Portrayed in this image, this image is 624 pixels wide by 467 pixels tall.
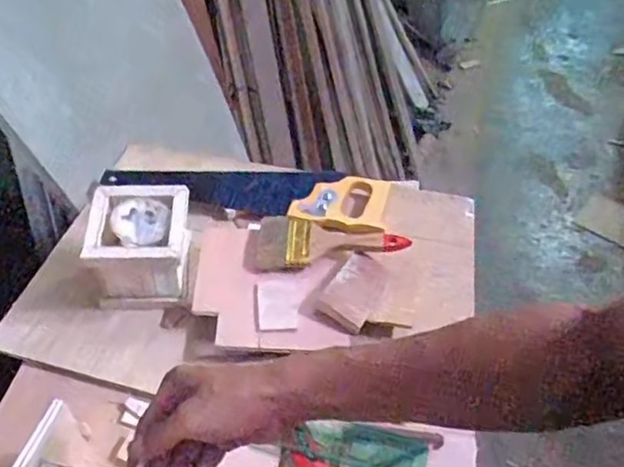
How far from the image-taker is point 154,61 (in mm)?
1217

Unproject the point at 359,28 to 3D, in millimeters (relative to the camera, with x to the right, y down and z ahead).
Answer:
(134, -581, 1682)

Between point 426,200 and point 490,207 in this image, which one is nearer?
point 426,200

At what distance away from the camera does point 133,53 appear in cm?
118.9

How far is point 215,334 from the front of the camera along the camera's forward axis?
69.8 centimetres

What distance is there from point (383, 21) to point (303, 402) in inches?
79.54

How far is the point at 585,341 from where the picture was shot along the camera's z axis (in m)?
0.389

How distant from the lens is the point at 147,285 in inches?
29.13

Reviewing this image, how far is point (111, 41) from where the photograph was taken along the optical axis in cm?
115.9

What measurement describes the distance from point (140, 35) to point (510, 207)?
143.1 centimetres

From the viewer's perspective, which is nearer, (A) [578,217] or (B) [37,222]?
(B) [37,222]

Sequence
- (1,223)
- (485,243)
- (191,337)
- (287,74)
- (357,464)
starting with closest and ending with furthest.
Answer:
(357,464) → (191,337) → (1,223) → (287,74) → (485,243)

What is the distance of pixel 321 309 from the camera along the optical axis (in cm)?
70.7

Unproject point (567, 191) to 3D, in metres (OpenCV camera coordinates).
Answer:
(0.955, -0.156, 2.221)

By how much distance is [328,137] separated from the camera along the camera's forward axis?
171.9cm

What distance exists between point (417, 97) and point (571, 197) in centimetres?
70.7

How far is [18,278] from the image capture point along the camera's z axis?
35.68 inches

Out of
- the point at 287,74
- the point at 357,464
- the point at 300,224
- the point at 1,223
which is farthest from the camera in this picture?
the point at 287,74

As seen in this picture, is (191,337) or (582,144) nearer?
(191,337)

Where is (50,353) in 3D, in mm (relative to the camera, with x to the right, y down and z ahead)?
(-313, 144, 710)

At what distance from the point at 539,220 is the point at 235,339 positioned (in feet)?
5.430

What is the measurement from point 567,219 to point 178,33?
150.0cm

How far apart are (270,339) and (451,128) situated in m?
1.899
